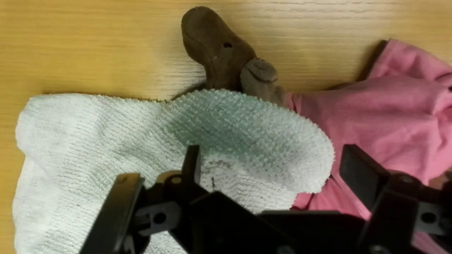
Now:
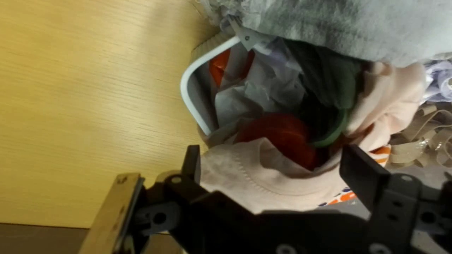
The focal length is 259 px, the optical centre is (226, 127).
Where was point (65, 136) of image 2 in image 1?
out of view
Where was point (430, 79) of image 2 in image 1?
out of view
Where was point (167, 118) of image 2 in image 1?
out of view
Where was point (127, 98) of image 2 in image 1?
out of view
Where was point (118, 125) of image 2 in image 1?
out of view
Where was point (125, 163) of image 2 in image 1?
out of view
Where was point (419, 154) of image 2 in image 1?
out of view
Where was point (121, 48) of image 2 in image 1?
out of view
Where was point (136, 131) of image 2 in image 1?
out of view
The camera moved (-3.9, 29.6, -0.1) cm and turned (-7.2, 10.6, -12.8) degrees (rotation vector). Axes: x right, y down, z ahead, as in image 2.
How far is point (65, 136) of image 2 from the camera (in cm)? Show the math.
Same point in image 1: out of view, so can't triangulate
Depth by eye ≈ 37.7 cm
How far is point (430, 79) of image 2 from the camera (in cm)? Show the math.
Same point in image 1: out of view, so can't triangulate
Depth by eye ≈ 26.6 cm
